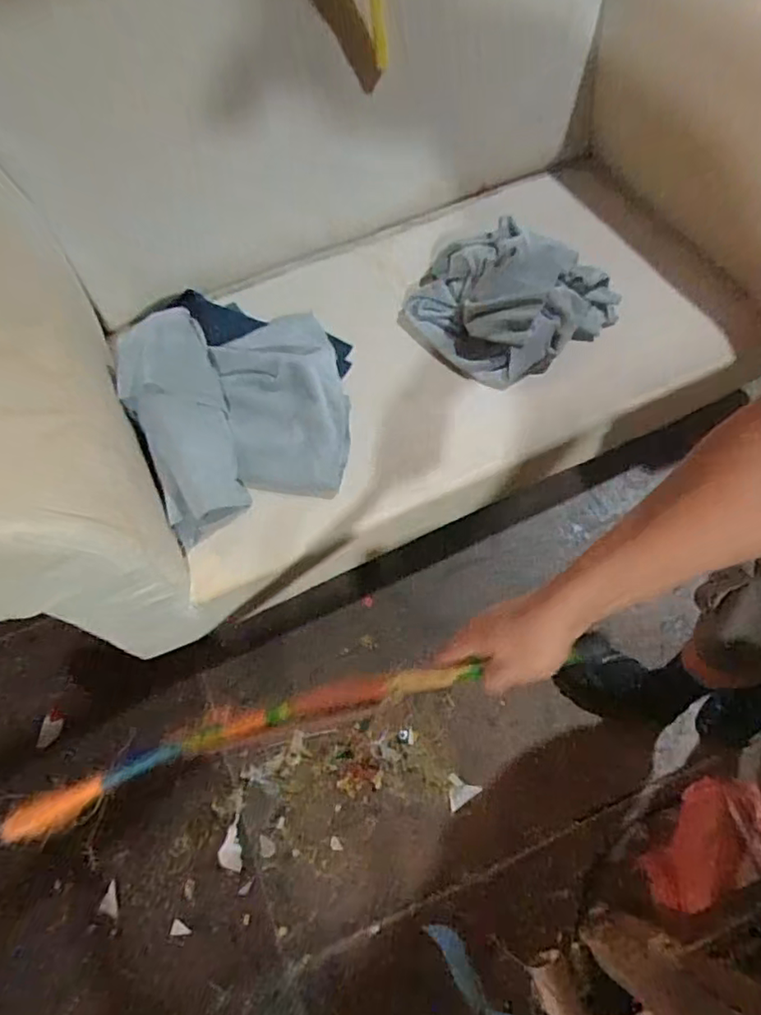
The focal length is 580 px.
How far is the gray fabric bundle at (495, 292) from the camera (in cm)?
112.0
